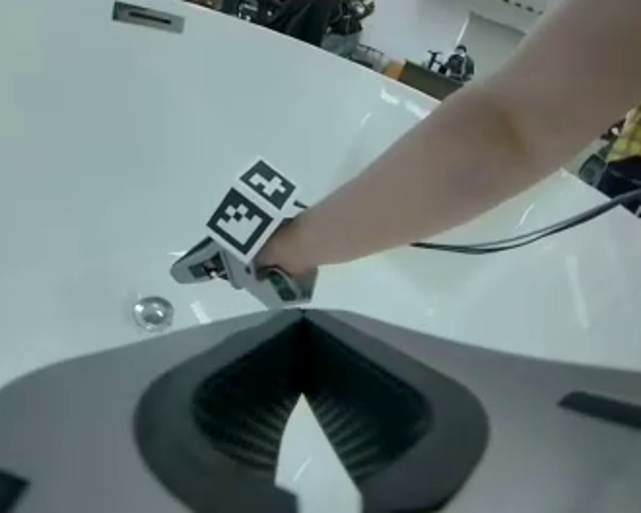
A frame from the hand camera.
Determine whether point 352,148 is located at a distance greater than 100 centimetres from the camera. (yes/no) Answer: no
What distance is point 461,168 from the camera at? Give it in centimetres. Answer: 24.3 centimetres
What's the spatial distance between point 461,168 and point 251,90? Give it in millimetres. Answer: 400 millimetres
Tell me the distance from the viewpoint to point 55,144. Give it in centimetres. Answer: 28.0 centimetres
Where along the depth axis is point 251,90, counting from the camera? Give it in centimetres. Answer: 46.1 centimetres
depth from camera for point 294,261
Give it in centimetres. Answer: 37.3 centimetres
